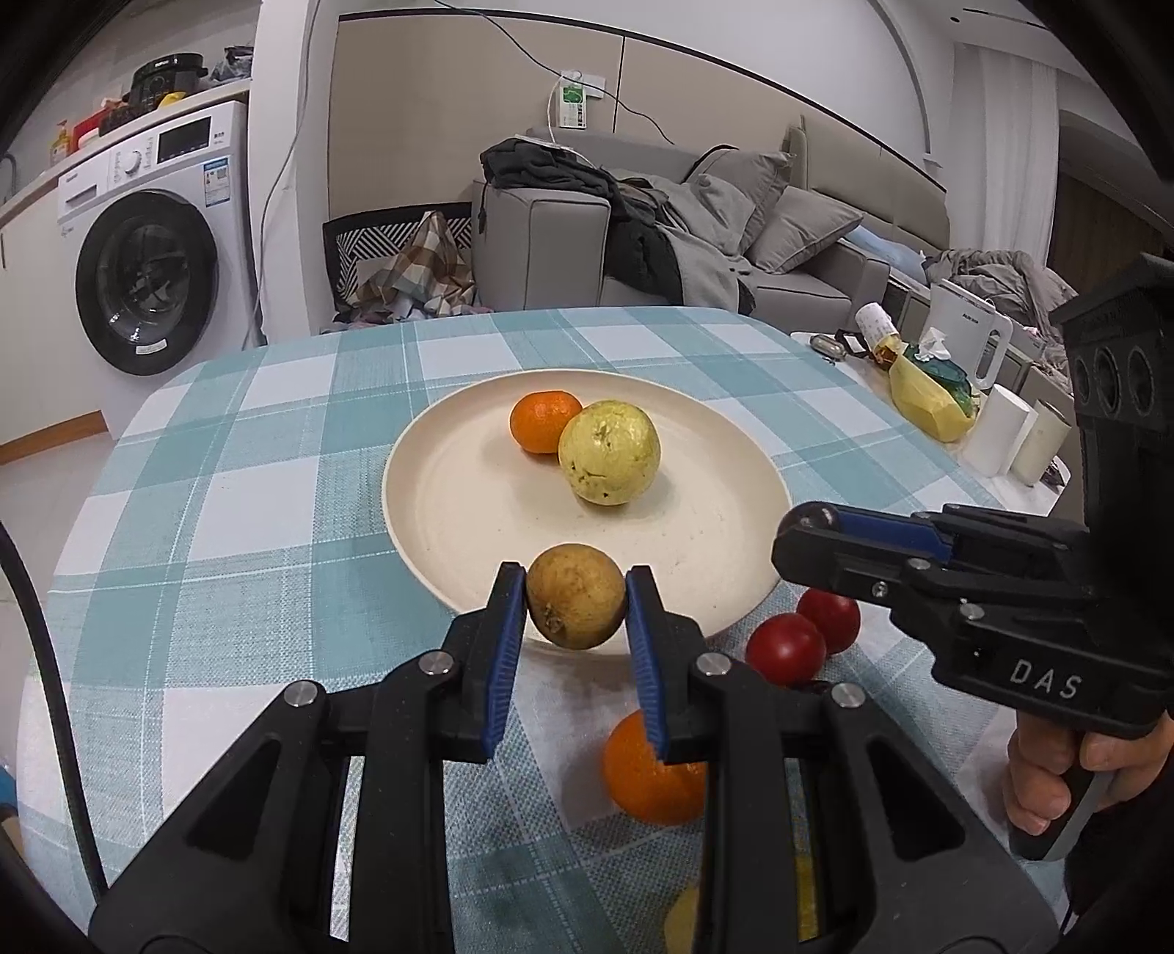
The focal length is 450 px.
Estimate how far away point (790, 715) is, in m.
0.067
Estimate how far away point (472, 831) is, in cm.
10.3
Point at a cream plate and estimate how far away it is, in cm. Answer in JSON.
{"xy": [470, 501], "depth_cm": 21.8}
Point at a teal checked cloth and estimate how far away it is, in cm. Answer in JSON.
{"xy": [230, 561], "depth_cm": 16.9}
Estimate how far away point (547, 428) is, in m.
0.230
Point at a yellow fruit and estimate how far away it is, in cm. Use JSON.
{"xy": [609, 448], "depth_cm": 19.8}
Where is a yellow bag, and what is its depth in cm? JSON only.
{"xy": [919, 395], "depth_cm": 52.1}
